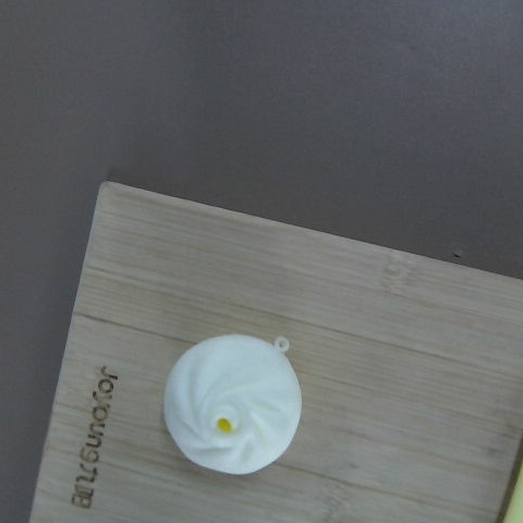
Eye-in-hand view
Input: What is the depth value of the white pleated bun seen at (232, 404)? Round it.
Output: 8 in
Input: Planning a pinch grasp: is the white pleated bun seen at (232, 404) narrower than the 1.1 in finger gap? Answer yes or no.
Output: no
